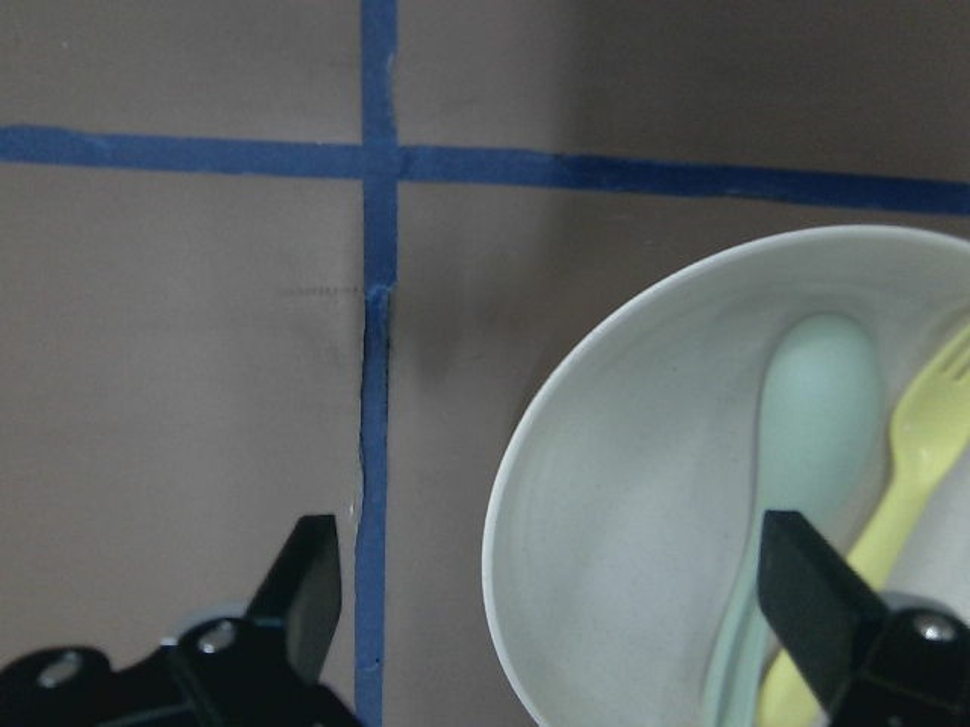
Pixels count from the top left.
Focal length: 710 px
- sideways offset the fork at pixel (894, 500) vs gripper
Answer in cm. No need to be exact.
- right 11 cm
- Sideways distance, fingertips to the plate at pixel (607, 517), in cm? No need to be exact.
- right 2 cm
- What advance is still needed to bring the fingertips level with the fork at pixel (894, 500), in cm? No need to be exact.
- 6 cm
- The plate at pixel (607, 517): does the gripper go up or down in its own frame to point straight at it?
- down
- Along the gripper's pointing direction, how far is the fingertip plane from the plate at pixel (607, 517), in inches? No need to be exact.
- 3 in
